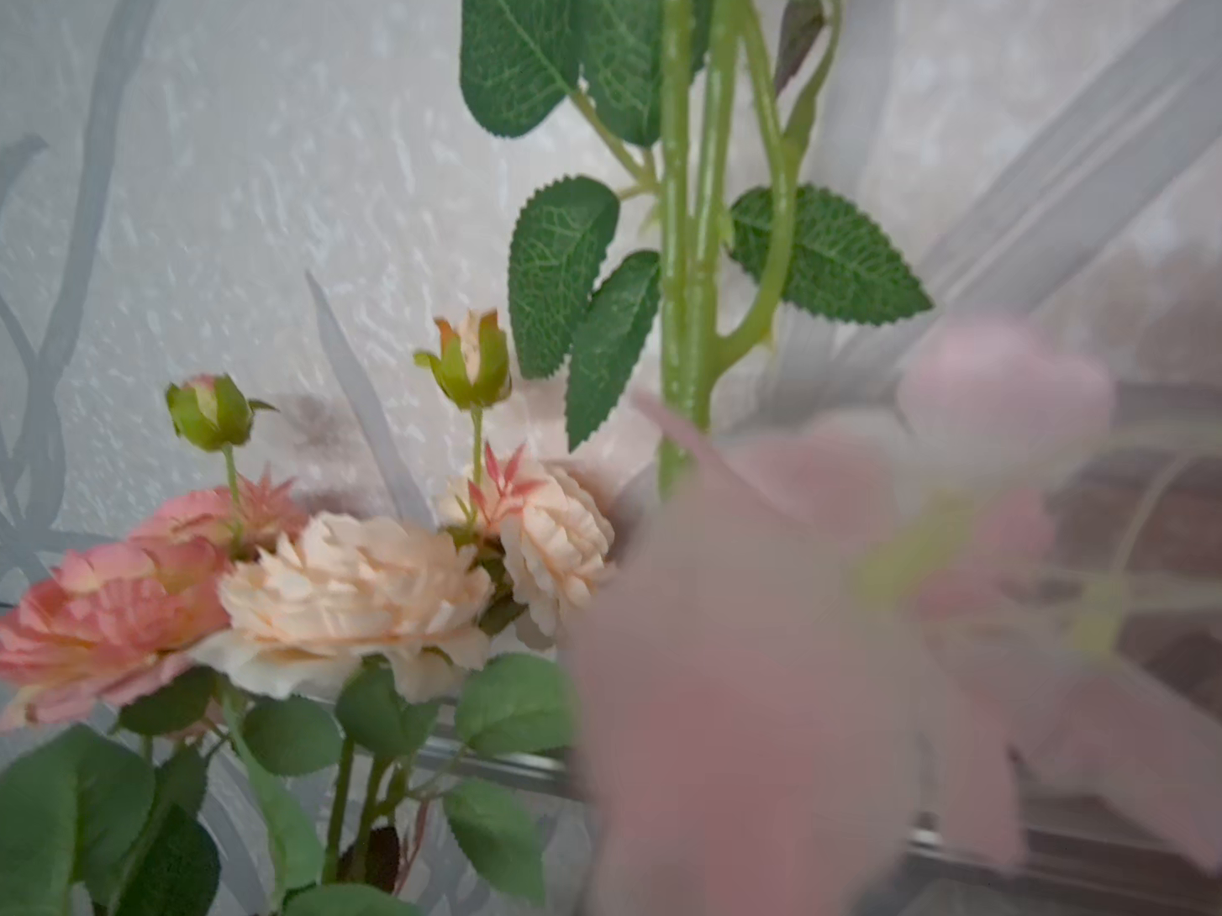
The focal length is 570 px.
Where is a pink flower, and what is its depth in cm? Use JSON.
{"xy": [98, 631], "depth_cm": 17.2}
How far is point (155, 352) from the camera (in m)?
0.32
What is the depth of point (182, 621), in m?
0.18
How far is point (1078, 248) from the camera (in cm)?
18.7
